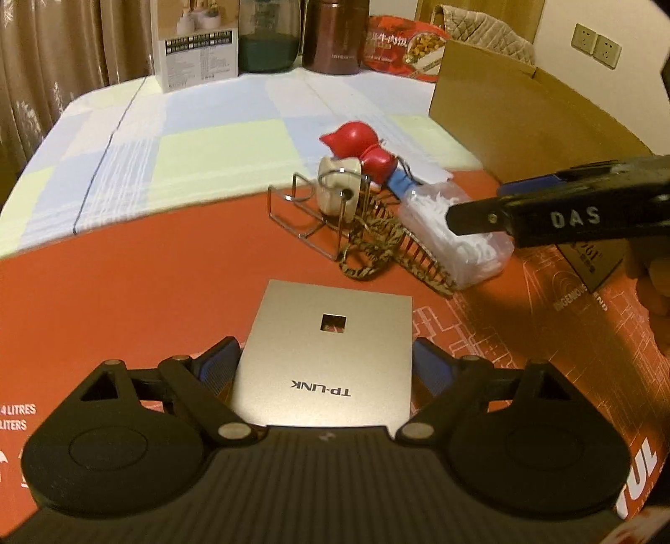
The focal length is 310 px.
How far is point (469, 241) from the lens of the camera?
20.6 cm

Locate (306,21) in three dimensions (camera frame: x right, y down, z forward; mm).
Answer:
(-38, -438, 433)

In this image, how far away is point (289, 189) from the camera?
0.261 meters

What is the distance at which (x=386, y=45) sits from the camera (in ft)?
1.642

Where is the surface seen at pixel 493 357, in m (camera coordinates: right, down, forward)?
(0.106, 0.058, 0.176)

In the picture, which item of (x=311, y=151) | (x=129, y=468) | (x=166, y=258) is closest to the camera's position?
(x=129, y=468)

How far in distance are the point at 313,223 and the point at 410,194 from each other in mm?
78

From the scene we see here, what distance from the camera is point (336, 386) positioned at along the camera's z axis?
0.134m

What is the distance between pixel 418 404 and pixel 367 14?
59.6 centimetres

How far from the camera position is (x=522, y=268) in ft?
0.756

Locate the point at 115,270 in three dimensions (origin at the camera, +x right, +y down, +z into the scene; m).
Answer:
(-0.153, 0.002, 0.188)

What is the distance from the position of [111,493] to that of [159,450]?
0.016m

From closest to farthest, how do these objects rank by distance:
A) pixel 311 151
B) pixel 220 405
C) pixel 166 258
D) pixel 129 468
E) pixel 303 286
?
pixel 129 468, pixel 220 405, pixel 303 286, pixel 166 258, pixel 311 151

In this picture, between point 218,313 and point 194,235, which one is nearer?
point 218,313

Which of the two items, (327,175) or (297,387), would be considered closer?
(297,387)

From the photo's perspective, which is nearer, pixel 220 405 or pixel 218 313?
pixel 220 405

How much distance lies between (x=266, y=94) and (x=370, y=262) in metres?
0.327

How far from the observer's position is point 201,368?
0.342 feet

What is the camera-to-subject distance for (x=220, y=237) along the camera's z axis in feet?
0.717

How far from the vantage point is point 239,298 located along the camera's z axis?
0.617 ft

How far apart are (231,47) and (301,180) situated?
1.094ft

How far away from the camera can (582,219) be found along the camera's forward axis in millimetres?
88

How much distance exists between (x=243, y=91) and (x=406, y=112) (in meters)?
0.241
